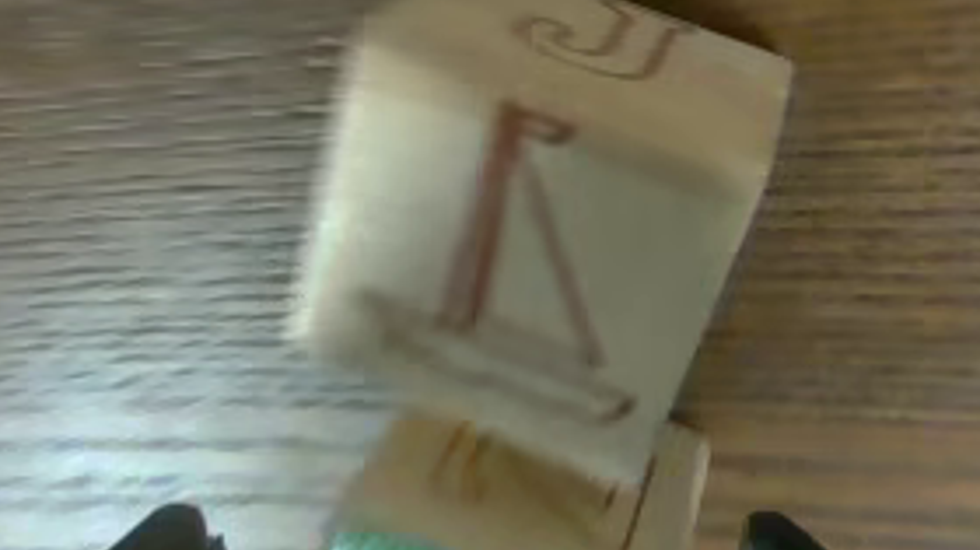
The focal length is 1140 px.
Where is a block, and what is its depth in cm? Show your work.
Pixel: (558, 124)
Endpoints: (333, 130), (722, 280)
Size in the image = sqrt((722 - 333)^2 + (280 - 130)^2) = 417 px
Actual size ≈ 2.9 cm
Depth = focal length * actual size / size in the image = 1140 * 2.9 / 417 = 7.9 cm
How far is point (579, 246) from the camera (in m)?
0.080
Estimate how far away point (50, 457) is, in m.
0.149
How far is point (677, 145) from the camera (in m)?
0.077
